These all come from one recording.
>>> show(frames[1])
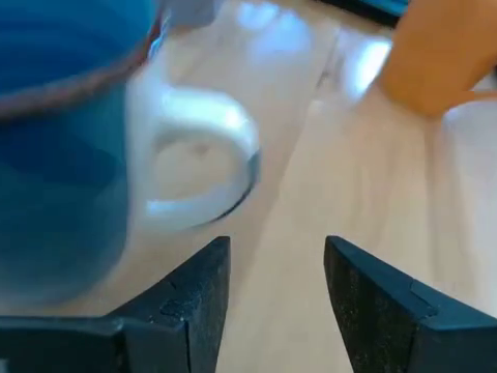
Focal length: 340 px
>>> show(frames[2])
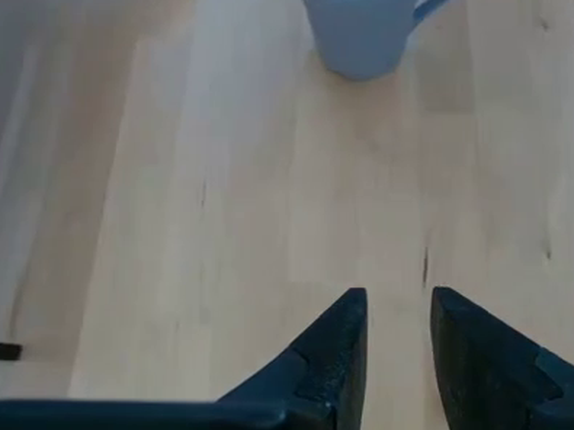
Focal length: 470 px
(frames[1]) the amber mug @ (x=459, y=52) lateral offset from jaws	Right: 14 cm.
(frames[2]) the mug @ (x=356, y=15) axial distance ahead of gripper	24 cm.
